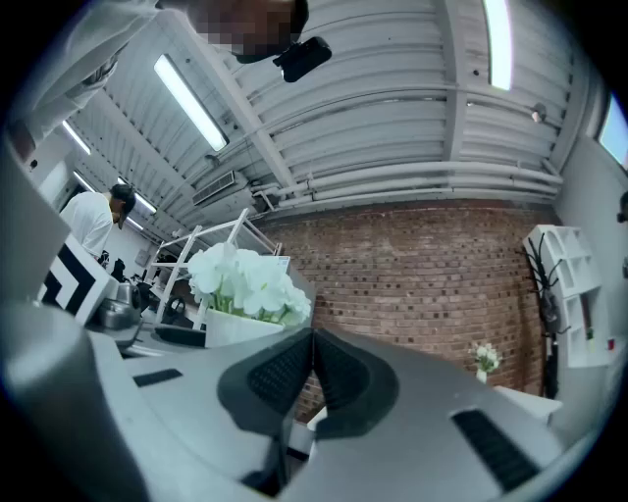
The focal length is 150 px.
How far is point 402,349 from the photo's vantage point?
6.4 centimetres

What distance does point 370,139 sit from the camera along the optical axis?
1.30 meters

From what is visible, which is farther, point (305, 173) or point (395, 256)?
point (305, 173)

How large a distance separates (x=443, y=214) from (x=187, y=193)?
12.693ft

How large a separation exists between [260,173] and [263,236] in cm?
108.8

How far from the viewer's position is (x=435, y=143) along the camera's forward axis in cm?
111.1

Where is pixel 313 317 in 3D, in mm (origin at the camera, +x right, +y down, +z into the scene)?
(-8, 567, 1225)

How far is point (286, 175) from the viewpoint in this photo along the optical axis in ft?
5.63

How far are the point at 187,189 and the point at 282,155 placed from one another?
203.1 cm

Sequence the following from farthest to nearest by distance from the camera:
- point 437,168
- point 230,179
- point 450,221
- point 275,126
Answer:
point 230,179, point 275,126, point 450,221, point 437,168

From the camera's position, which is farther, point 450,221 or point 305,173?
point 305,173

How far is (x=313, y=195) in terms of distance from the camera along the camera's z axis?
163.2 centimetres

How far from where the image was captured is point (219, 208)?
216.3cm

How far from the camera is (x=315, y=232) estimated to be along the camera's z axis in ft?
5.62

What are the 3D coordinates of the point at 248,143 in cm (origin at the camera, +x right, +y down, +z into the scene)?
(-81.6, -135.3, 150.7)

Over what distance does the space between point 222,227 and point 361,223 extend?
1.44 metres

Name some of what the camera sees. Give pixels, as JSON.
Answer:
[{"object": "flowers", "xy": [245, 279]}]

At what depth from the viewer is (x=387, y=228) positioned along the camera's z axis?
1385mm
